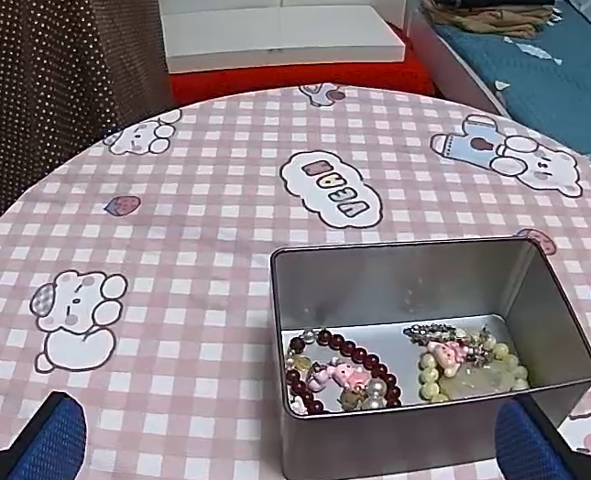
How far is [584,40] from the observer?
1383 mm

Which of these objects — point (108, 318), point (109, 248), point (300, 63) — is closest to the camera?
point (108, 318)

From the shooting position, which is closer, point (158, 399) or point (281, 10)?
point (158, 399)

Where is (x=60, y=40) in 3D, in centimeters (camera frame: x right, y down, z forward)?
(-34.1, -29.0, 73.4)

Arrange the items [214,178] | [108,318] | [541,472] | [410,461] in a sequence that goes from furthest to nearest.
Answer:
1. [214,178]
2. [108,318]
3. [410,461]
4. [541,472]

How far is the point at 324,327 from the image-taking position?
0.32 meters

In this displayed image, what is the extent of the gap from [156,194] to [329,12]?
1.25 meters

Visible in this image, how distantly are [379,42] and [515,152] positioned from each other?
97.5cm

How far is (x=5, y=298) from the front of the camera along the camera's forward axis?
1.089 feet

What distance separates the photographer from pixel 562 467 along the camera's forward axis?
8.4 centimetres

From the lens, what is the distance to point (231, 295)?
34.1cm

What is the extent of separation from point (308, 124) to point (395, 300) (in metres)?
0.23

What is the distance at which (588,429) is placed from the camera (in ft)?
0.90

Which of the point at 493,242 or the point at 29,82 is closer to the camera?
the point at 493,242

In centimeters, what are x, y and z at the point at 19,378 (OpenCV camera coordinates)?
(-15.8, 7.9, 29.0)

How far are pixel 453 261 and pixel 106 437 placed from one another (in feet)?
0.67

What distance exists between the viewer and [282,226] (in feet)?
1.27

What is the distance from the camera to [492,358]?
296 mm

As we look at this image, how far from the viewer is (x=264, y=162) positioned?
0.44 metres

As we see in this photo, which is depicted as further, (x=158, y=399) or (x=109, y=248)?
(x=109, y=248)

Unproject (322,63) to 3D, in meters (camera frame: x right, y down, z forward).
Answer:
(0.068, -0.431, 1.336)

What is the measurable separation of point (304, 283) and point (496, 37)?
1.28 meters

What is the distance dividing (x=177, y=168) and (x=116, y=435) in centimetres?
22.8
